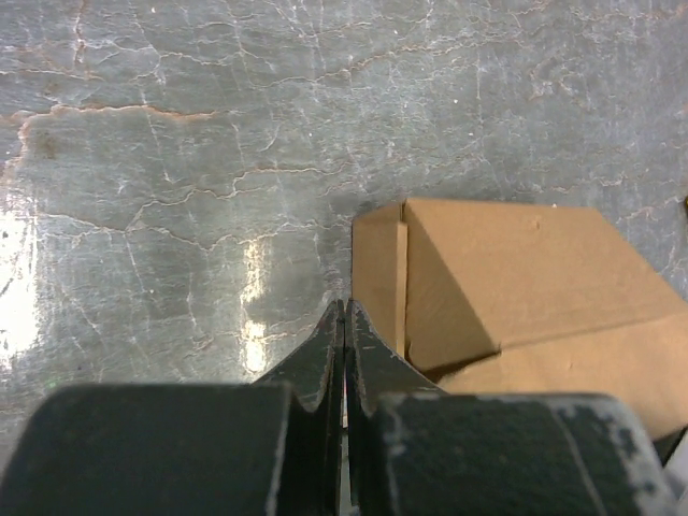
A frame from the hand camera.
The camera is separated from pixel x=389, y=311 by 22.5 centimetres.
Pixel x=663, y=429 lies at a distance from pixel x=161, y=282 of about 25.0 centimetres.
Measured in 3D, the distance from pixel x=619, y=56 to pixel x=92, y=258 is 46.2 centimetres.
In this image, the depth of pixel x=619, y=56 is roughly 39.1 centimetres.
